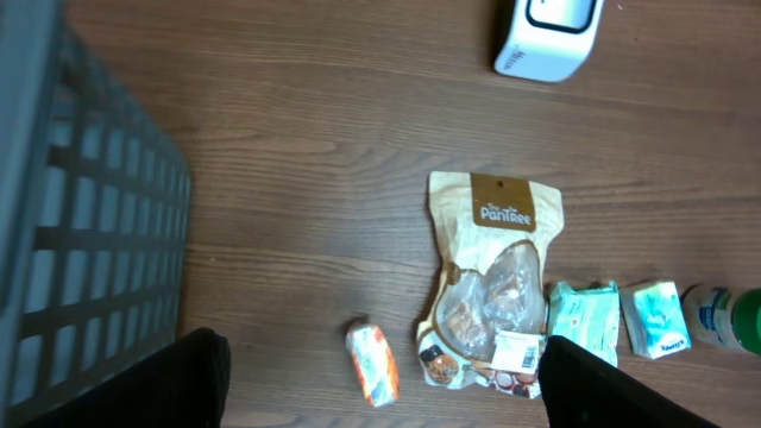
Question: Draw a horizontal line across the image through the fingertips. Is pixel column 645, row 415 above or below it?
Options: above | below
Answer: below

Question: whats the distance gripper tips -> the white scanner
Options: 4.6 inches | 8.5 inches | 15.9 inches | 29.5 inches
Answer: 15.9 inches

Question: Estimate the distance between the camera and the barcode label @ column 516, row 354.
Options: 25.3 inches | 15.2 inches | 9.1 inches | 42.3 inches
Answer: 15.2 inches

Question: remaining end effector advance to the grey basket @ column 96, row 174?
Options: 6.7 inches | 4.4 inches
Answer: 4.4 inches

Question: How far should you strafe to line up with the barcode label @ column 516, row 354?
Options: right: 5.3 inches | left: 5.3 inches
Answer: right: 5.3 inches

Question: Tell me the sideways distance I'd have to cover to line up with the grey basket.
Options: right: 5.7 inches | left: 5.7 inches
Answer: left: 5.7 inches

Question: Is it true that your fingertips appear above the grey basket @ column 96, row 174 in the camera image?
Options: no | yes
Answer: no

